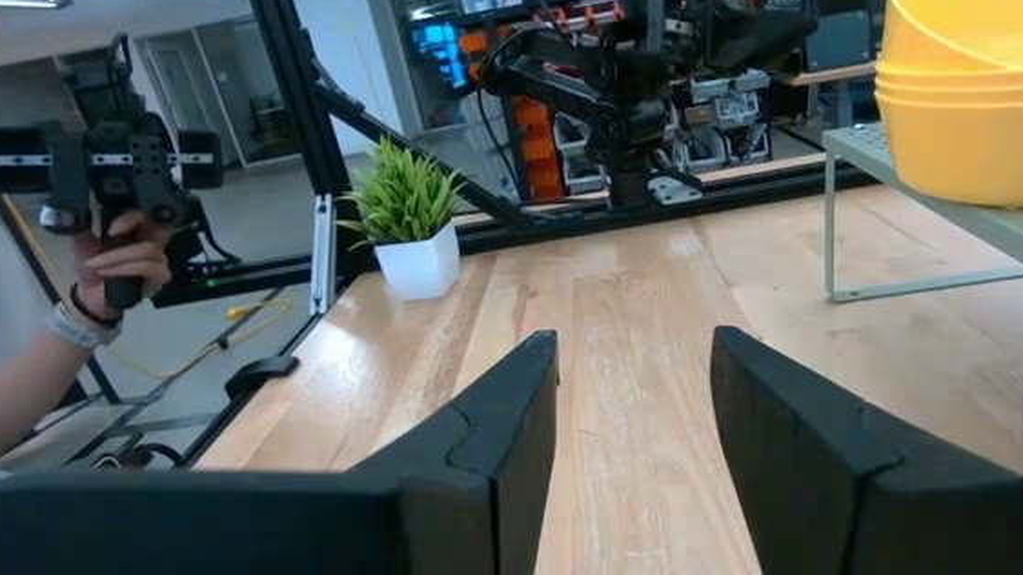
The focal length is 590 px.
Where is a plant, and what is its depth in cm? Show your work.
Location: (401, 195)
Opposite edges: (353, 186), (443, 227)
Size in pixels = √((443 - 353)² + (227 - 186)²) = 99 px
Real size ≈ 10.1 cm
Distance from the camera = focal length · real size / size in pixels = 590 · 10.1 / 99 = 60.2 cm
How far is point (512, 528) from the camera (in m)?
0.07
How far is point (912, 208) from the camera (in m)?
0.61
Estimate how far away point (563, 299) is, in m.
0.57
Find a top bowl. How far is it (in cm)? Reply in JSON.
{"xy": [1003, 2], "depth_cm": 27.8}
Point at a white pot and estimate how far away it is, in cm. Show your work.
Location: (417, 264)
Opposite edges: (386, 279), (458, 254)
Size in pixels = √((458 - 386)² + (279 - 254)²) = 76 px
Real size ≈ 8.0 cm
Distance from the camera = focal length · real size / size in pixels = 590 · 8.0 / 76 = 62.1 cm
